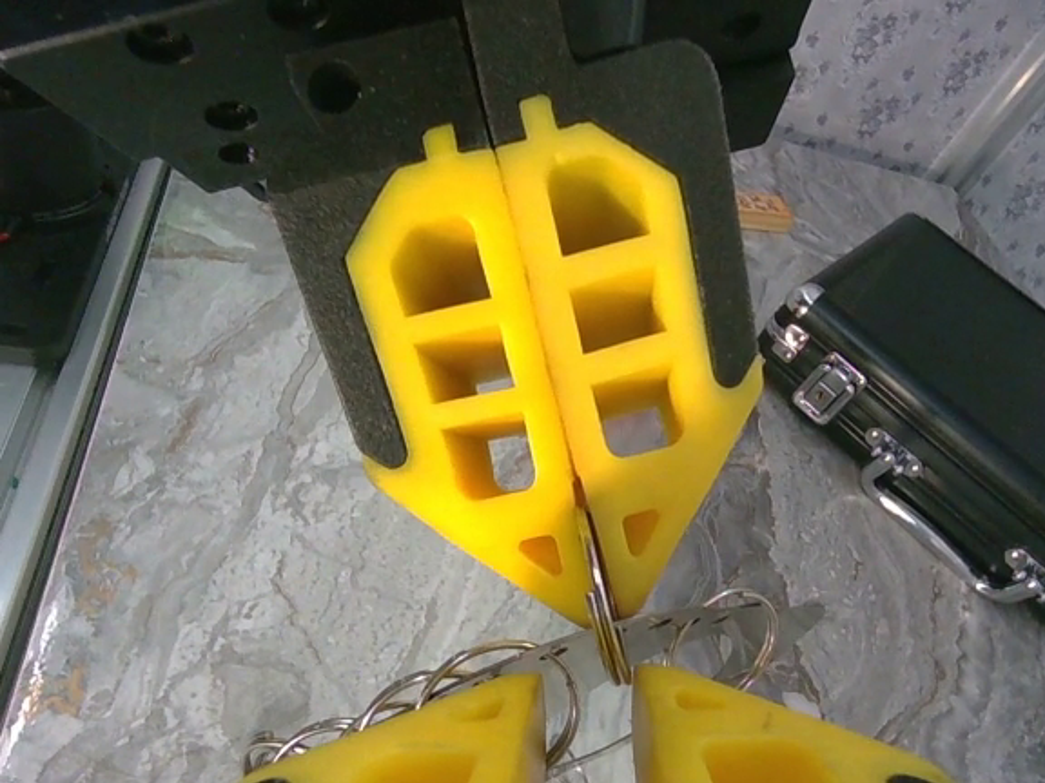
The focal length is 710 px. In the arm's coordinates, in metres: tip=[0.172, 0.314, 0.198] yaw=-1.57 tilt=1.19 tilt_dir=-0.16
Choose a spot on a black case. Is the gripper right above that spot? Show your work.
Black case: pixel (962, 417)
Spot straight below the gripper: below the picture
Gap right in the picture ≈ 0.251 m
Gap up in the picture ≈ 0.214 m
Picture right, in the arm's axes = (cos(yaw), sin(yaw)) = (cos(-1.57), sin(-1.57)) = (0.001, -1.000)
Picture up, in the arm's axes = (-sin(yaw), cos(yaw)) = (1.000, 0.001)
Move = gap right × picture right + gap up × picture up = 0.251 × (0.001, -1.000) + 0.214 × (1.000, 0.001) = (0.214, -0.251) m
New position = tip + move = (0.172, 0.314) + (0.214, -0.251) = (0.386, 0.063) m
Distance to move = √(0.214² + (-0.251)²) = 0.330 m
Lined up (within 0.02 m)? 0.330 ≥ 0.02, so no
